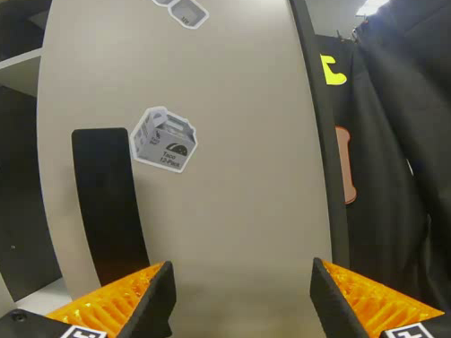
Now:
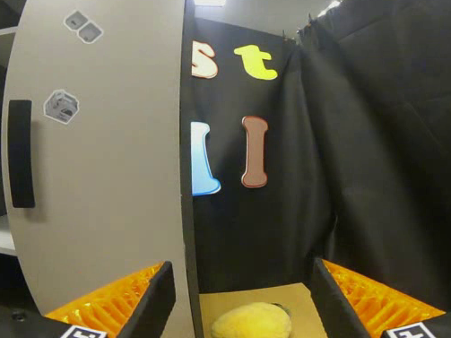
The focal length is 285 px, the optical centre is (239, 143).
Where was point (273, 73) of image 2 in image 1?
[342, 76]
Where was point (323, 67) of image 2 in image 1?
[393, 64]
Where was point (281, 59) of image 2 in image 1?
[344, 61]
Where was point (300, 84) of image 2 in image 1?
[371, 86]
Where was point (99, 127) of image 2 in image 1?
[218, 163]
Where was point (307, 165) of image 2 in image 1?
[394, 172]
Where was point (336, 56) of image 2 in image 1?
[404, 50]
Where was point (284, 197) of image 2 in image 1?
[375, 209]
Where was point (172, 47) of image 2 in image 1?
[296, 41]
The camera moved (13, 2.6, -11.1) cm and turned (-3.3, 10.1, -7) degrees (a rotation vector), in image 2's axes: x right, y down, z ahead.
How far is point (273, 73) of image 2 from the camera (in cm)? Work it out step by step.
Same point in image 1: (342, 76)
Lens distortion: too large to triangulate
Estimated depth ≈ 141.5 cm
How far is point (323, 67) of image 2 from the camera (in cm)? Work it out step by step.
Same point in image 1: (393, 64)
Lens distortion: too large to triangulate
Estimated depth ≈ 133.9 cm
